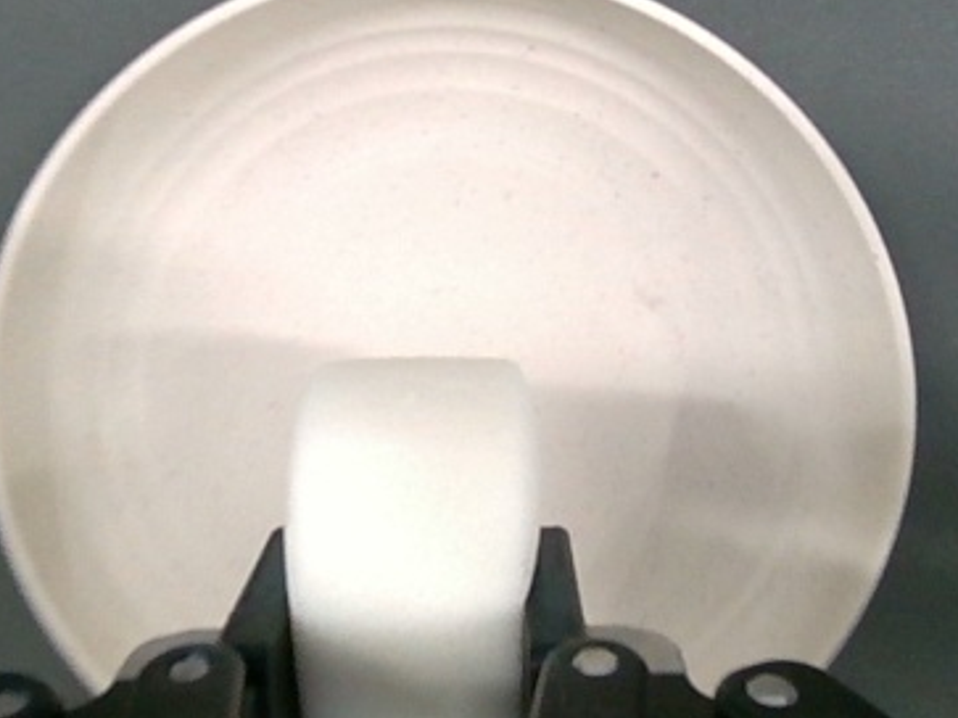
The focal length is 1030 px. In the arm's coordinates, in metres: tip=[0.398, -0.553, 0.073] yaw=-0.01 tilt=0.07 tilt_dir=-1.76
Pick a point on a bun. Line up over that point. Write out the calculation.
Bun: at (413, 563)
Where the gripper would land: (421, 630)
Error right in the picture ≈ 0.001 m
Error up in the picture ≈ 0.020 m
Picture right, in the arm's axes = (cos(yaw), sin(yaw)) = (cos(-0.01), sin(-0.01)) = (1.000, -0.010)
Picture up, in the arm's axes = (-sin(yaw), cos(yaw)) = (0.010, 1.000)
Move = error right × picture right + error up × picture up = 0.001 × (1.000, -0.010) + 0.020 × (0.010, 1.000) = (0.001, 0.020) m
Target = tip + move = (0.398, -0.553) + (0.001, 0.020) = (0.399, -0.533) m
Length of the move = √(0.001² + 0.020²) = 0.02002 m
Lined up before the move (within 0.02 m)? 0.02002 ≥ 0.02, so no
